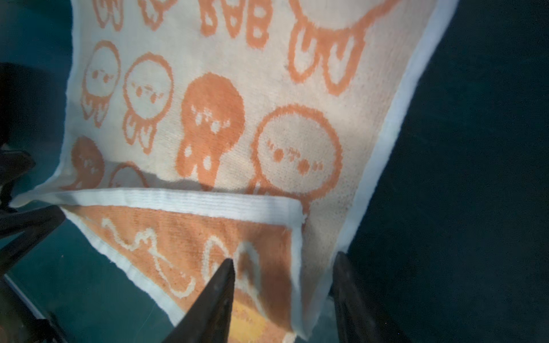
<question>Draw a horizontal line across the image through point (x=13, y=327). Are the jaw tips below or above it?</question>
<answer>Above</answer>
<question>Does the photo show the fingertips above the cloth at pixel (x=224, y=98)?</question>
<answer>No</answer>
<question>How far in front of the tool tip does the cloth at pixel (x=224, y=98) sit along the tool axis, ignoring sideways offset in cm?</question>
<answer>5.0 centimeters</answer>
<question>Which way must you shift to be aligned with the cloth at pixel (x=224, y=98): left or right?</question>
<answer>Left</answer>
